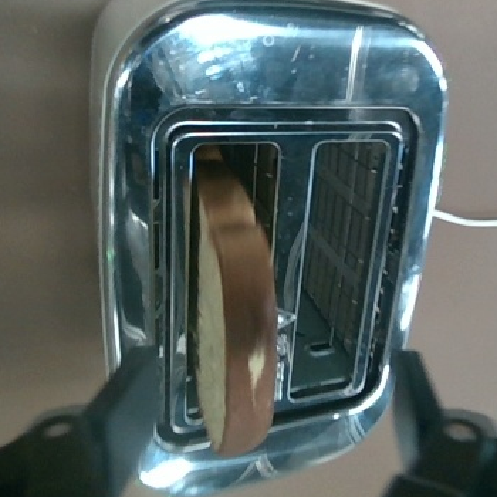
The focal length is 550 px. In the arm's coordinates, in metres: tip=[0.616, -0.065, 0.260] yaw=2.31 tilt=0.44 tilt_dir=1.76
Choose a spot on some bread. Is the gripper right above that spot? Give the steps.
Bread: at (233, 314)
Going straight down, the gripper lands at: (267, 351)
Gap right in the picture ≈ -0.008 m
Gap up in the picture ≈ 0.010 m
Picture right, in the arm's axes = (cos(yaw), sin(yaw)) = (cos(2.31), sin(2.31)) = (-0.674, 0.739)
Picture up, in the arm's axes = (-sin(yaw), cos(yaw)) = (-0.739, -0.674)
Move = gap right · picture right + gap up · picture up = -0.008 · (-0.674, 0.739) + 0.010 · (-0.739, -0.674) = (-0.002, -0.013) m
Goal = tip + move = (0.616, -0.065) + (-0.002, -0.013) = (0.614, -0.078) m
Length of the move = √((-0.002)² + (-0.013)²) = 0.013 m
Lined up (within 0.02 m)? 0.013 < 0.02, so yes
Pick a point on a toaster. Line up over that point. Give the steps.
Toaster: at (270, 80)
Going straight down, the gripper lands at: (267, 351)
Gap right in the picture ≈ 0.026 m
Gap up in the picture ≈ 0.073 m
Picture right, in the arm's axes = (cos(yaw), sin(yaw)) = (cos(2.31), sin(2.31)) = (-0.674, 0.739)
Picture up, in the arm's axes = (-sin(yaw), cos(yaw)) = (-0.739, -0.674)
Move = gap right · picture right + gap up · picture up = 0.026 · (-0.674, 0.739) + 0.073 · (-0.739, -0.674) = (-0.071, -0.030) m
Goal = tip + move = (0.616, -0.065) + (-0.071, -0.030) = (0.545, -0.095) m
Length of the move = √((-0.071)² + (-0.030)²) = 0.077 m
Lined up to begin with (within 0.02 m)? 0.077 ≥ 0.02, so no
